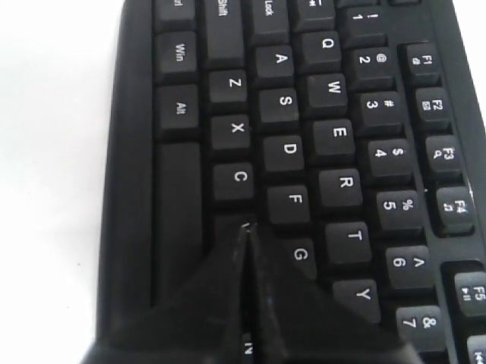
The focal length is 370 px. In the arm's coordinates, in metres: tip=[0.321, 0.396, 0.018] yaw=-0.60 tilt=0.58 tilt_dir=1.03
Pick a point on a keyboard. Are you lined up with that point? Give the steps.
Keyboard: pixel (288, 149)
Where the gripper would land: (247, 270)
Error right in the image ≈ 0.014 m
Error up in the image ≈ 0.043 m
Image right, in the arm's axes = (cos(yaw), sin(yaw)) = (cos(-0.60), sin(-0.60)) = (0.825, -0.565)
Image up, in the arm's axes = (-sin(yaw), cos(yaw)) = (0.565, 0.825)
Move = error right × image right + error up × image up = 0.014 × (0.825, -0.565) + 0.043 × (0.565, 0.825) = (0.036, 0.028) m
Target = tip + move = (0.321, 0.396) + (0.036, 0.028) = (0.357, 0.424) m
Distance to move = √(0.036² + 0.028²) = 0.046 m
Lined up (within 0.02 m)? 0.046 ≥ 0.02, so no
